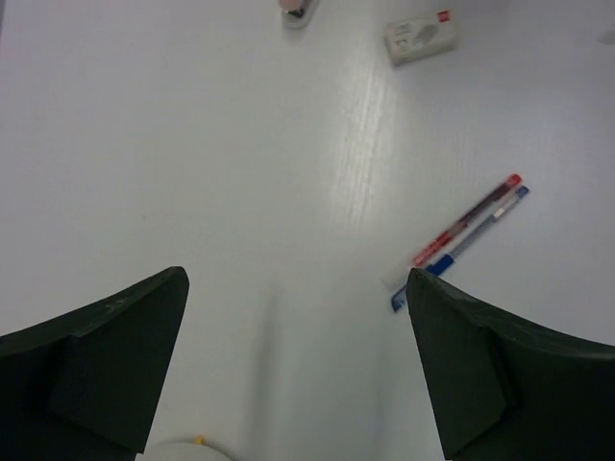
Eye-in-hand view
<question>Report the depth value at pixel (194, 55). Roughly is fine. Spell it out.</question>
<answer>thirty-five centimetres</answer>
<question>Report the depth value at pixel (401, 187). Roughly is fine. Spell it out.</question>
<answer>thirty-two centimetres</answer>
<question>Report the depth value at pixel (199, 74). Roughly is fine. Spell it out.</question>
<answer>thirty-five centimetres</answer>
<question>Report the depth value at pixel (327, 313). Roughly is fine. Spell it out.</question>
<answer>thirty-three centimetres</answer>
<question>Report the depth value at pixel (274, 285). Roughly is fine. Spell it out.</question>
<answer>thirty-three centimetres</answer>
<question>Report the depth value at pixel (353, 322). Roughly is fine. Spell it out.</question>
<answer>thirty-two centimetres</answer>
<question>How far off is pixel (353, 322) from pixel (194, 55)? Roughly is fine. Spell it out.</question>
<answer>twenty-eight centimetres</answer>
